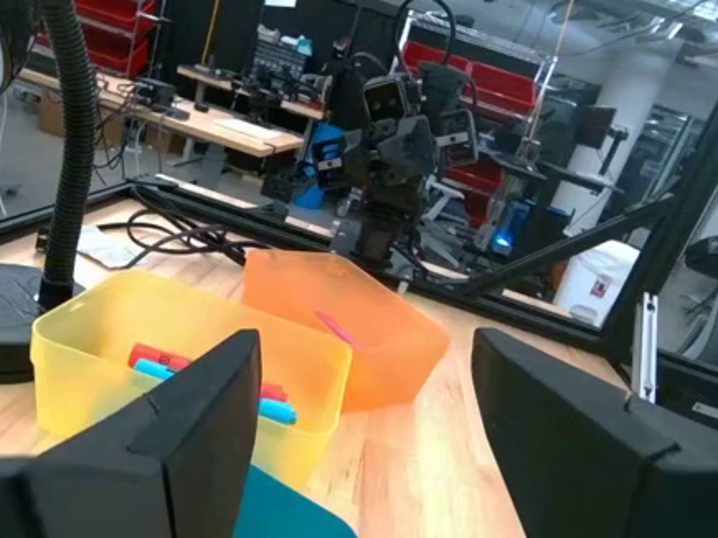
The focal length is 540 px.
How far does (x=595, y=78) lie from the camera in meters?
4.661

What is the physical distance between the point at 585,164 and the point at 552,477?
4.905m

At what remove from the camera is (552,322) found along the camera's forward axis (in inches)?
31.67

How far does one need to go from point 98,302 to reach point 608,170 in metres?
5.101

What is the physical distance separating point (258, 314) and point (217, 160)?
2377 millimetres

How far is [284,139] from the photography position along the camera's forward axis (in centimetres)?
255.9

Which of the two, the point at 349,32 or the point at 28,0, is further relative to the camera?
the point at 349,32

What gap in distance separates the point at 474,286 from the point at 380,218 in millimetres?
166

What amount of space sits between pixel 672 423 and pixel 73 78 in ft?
1.258

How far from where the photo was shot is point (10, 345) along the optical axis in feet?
1.088

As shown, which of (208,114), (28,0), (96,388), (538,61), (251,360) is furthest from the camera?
(538,61)

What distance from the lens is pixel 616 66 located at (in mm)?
4619

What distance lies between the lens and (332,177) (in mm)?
613

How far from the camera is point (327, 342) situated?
0.403 metres

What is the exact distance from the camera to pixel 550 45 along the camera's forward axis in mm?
4605

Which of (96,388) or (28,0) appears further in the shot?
(96,388)

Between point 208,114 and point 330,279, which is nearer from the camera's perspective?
point 330,279

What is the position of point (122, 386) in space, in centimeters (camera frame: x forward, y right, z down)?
(29.3, -13.4, 6.7)

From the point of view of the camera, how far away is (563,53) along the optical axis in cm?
461.9

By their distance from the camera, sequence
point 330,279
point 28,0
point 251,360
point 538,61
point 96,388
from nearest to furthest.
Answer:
point 251,360 → point 28,0 → point 96,388 → point 330,279 → point 538,61

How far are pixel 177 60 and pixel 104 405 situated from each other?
5.055 m

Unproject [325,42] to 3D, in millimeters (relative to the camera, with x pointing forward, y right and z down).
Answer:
(4700, -301, -2013)

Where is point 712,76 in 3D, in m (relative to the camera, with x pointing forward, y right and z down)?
(4.529, 2.881, -1.577)
